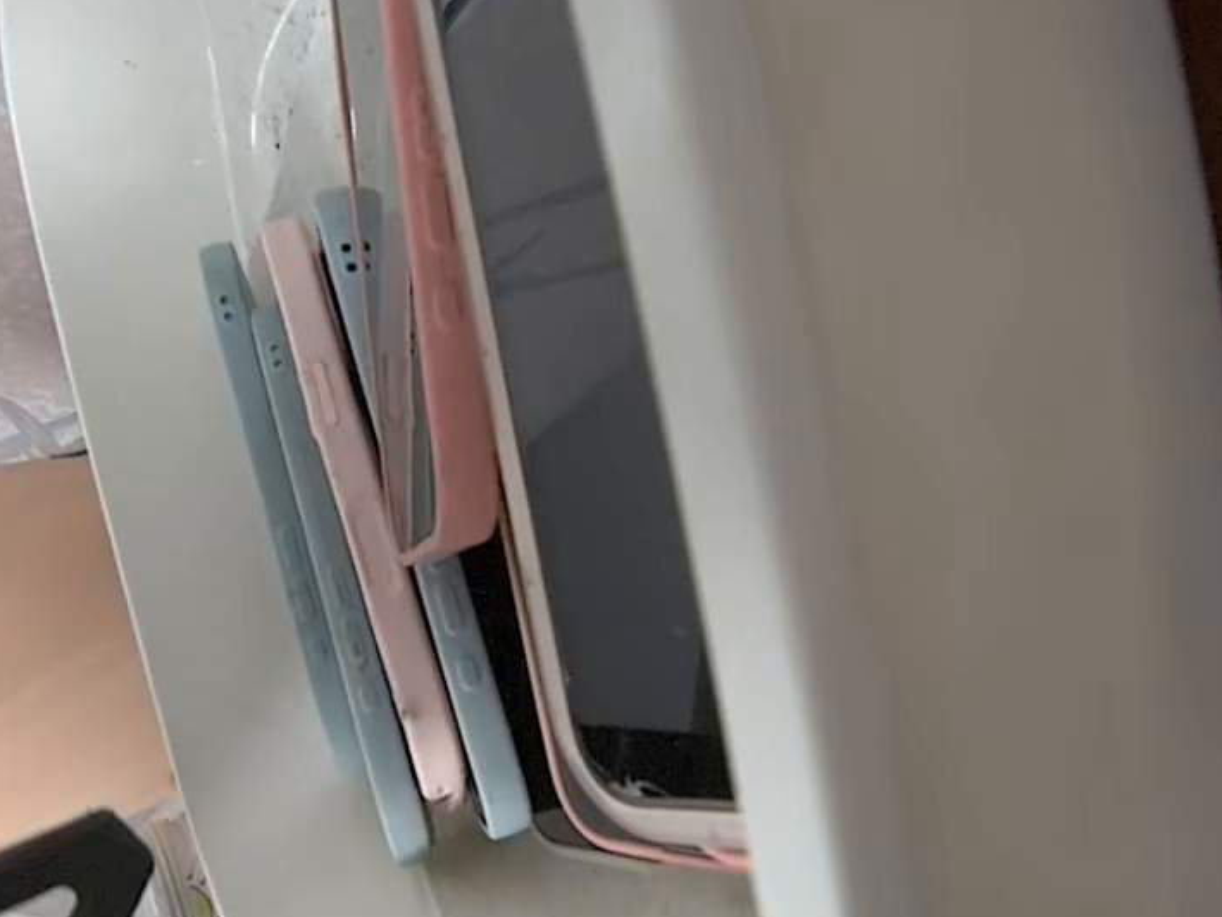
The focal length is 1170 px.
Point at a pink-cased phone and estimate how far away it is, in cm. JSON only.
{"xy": [450, 767], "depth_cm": 26.9}
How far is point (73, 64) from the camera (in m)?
0.355
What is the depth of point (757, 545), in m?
0.068
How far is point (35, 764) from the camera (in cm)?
52.6
